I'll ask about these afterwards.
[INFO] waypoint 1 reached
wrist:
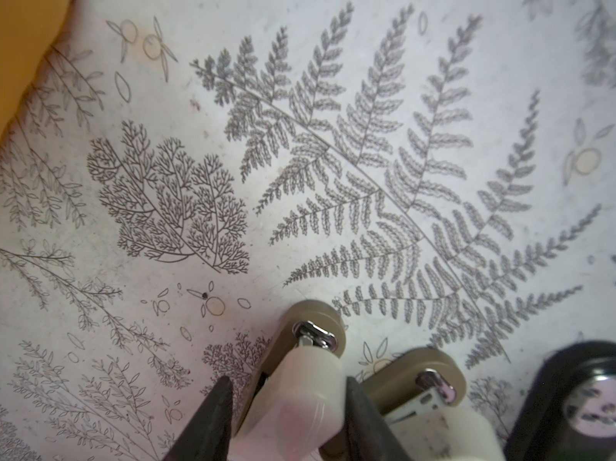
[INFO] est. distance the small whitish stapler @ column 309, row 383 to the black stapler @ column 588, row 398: 11.0 centimetres
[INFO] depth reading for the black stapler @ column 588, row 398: 10.4 centimetres
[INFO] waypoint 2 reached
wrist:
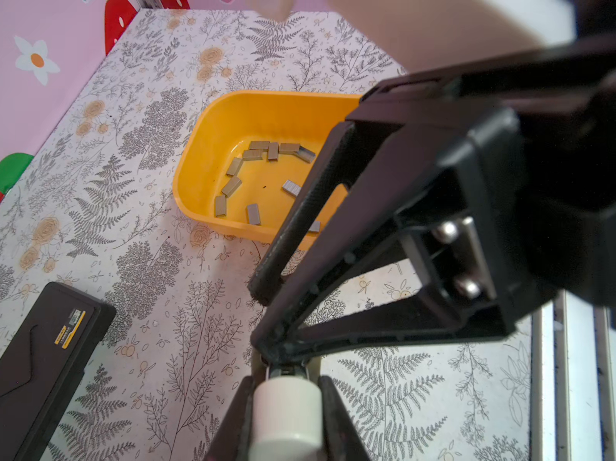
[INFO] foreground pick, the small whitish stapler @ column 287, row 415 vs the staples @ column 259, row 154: The small whitish stapler
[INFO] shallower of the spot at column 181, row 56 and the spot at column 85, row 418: The spot at column 85, row 418
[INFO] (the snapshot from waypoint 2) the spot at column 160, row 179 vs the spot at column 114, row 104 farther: The spot at column 114, row 104
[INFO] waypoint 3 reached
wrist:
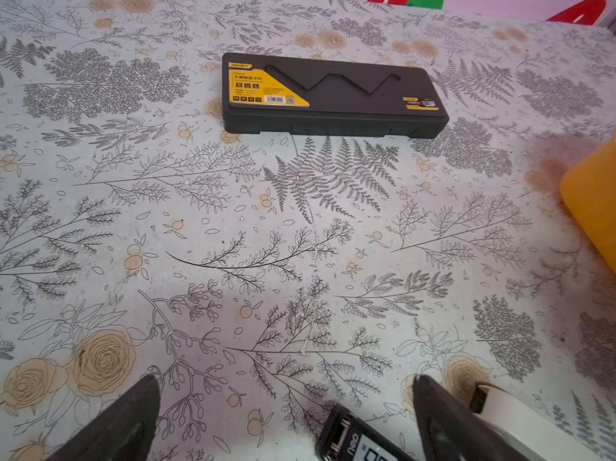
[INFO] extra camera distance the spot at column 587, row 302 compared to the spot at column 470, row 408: 7.5 centimetres
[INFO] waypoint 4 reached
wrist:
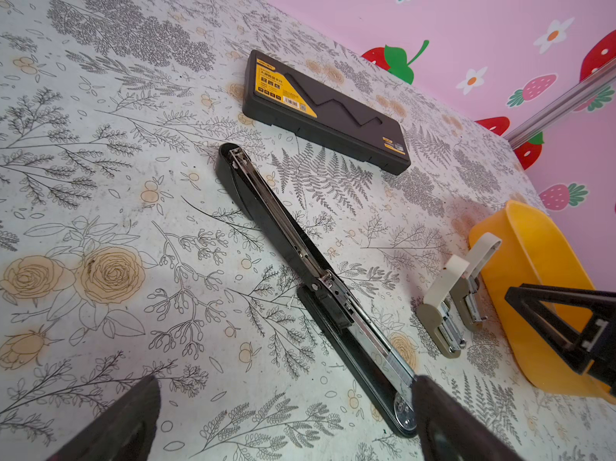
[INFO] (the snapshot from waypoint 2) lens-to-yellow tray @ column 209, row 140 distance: 31.6 centimetres
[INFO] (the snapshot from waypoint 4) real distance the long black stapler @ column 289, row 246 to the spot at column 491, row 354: 29.6 centimetres
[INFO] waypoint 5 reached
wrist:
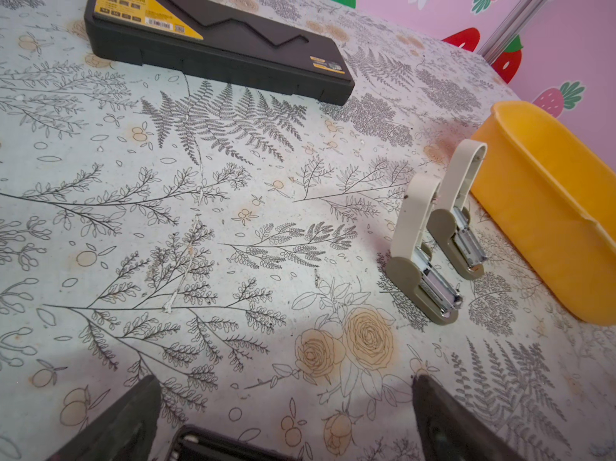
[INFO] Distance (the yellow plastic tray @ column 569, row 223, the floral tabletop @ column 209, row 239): 31.1 centimetres
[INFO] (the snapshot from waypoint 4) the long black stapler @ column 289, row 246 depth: 22.7 centimetres
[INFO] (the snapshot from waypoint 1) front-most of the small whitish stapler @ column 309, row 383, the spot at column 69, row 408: The small whitish stapler @ column 309, row 383
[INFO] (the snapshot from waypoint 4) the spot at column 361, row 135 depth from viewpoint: 36.0 centimetres
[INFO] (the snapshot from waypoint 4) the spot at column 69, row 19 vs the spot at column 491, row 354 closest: The spot at column 69, row 19
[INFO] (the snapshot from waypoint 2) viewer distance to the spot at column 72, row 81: 46.8 centimetres
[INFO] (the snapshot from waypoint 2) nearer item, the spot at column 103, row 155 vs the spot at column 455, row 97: The spot at column 455, row 97
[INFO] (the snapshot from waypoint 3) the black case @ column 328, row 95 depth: 28.4 centimetres
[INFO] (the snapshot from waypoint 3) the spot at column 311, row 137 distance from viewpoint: 28.6 centimetres
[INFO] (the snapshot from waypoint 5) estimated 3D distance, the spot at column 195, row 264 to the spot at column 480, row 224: 29.7 centimetres
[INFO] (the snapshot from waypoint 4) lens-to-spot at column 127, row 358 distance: 15.2 centimetres
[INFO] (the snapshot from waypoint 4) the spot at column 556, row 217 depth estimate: 72.0 centimetres
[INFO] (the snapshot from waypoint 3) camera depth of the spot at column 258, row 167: 25.3 centimetres
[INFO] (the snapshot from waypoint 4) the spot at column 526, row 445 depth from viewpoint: 29.6 centimetres
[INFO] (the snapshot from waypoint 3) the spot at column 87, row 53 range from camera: 27.6 centimetres
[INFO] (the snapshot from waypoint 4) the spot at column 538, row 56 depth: 64.3 centimetres
